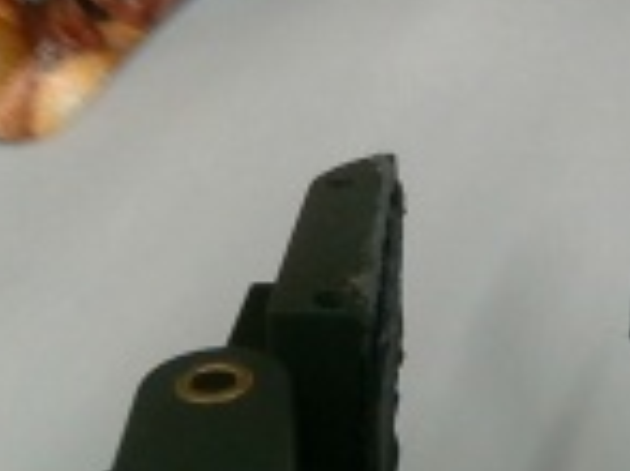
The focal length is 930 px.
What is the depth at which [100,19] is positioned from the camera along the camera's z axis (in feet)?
0.662

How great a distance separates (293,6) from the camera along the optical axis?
21.5 cm

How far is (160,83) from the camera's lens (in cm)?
20.5

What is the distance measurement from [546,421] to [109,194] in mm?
95

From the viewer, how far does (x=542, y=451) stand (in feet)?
0.497

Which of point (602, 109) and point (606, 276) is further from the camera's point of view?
point (602, 109)

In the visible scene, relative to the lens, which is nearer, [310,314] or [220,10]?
[310,314]

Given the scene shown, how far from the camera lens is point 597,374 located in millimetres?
158

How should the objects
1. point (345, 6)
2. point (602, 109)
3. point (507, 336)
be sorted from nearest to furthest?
1. point (507, 336)
2. point (602, 109)
3. point (345, 6)

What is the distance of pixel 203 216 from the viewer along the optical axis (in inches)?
7.25

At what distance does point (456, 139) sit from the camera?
18.9cm

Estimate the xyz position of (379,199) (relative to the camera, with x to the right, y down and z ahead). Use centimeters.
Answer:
(0.7, -0.4, 9.6)

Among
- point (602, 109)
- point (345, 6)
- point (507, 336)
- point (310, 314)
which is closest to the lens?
point (310, 314)

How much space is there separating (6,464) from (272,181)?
0.224ft

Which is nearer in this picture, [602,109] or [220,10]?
[602,109]

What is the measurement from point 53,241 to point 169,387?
0.388 ft

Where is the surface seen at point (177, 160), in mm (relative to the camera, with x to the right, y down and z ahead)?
(-27, -15, 192)

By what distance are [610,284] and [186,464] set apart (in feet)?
0.393

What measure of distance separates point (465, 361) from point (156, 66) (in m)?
0.096

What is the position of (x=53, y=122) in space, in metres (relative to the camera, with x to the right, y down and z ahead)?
(-0.053, -0.024, 0.200)

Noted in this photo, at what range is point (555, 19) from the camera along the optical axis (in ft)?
0.673

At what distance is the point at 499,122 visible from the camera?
190mm

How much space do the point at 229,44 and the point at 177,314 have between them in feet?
0.222
